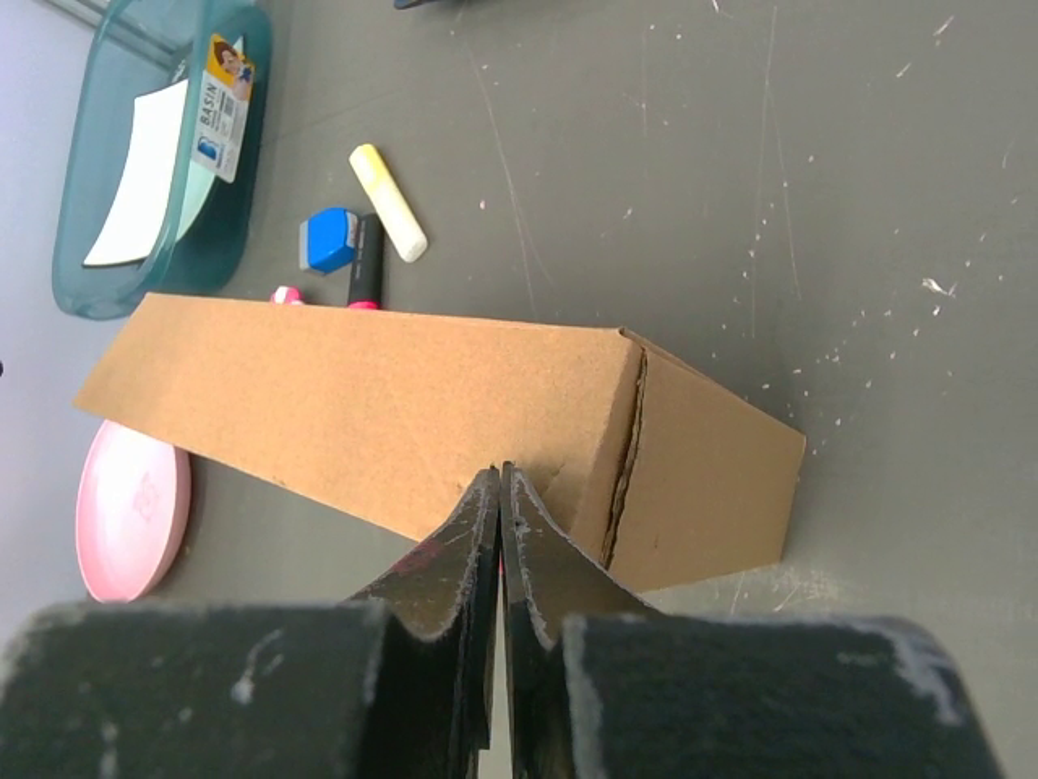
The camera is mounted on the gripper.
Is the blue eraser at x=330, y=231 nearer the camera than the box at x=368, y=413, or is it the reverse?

the box

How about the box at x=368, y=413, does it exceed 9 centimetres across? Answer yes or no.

no

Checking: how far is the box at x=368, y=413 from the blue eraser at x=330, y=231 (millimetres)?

Roughly 354 millimetres.

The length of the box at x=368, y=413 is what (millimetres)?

Around 312 millimetres, longest side.

